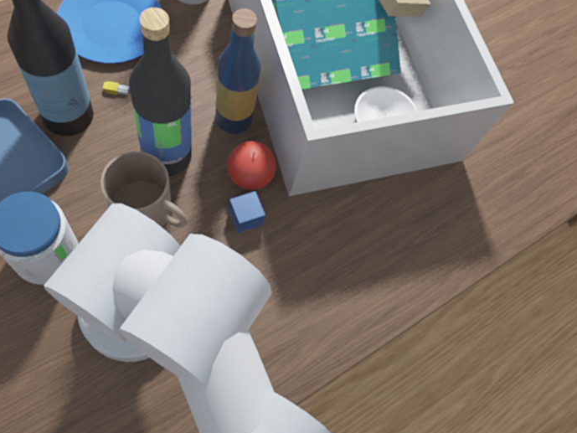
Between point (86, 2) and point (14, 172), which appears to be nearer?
point (14, 172)

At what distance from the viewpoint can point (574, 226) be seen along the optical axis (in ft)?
6.140

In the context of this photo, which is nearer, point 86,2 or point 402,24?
point 86,2

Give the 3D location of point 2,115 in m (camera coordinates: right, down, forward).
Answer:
(-0.431, -0.153, 0.881)

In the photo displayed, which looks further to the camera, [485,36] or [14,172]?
[485,36]

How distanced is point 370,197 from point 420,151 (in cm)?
10.4

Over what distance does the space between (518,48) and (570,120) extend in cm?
16.4

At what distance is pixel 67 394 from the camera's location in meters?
0.748

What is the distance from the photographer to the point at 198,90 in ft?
3.120

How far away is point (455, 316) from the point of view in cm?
169.8

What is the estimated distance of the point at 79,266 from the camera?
0.591m

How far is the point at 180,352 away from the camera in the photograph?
1.682 ft

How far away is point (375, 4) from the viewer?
929 millimetres

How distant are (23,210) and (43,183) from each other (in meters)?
0.130

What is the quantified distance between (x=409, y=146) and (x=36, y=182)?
54.2 cm

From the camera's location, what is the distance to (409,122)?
30.77 inches

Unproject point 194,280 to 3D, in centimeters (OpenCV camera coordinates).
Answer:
(-8.6, 5.8, 53.7)
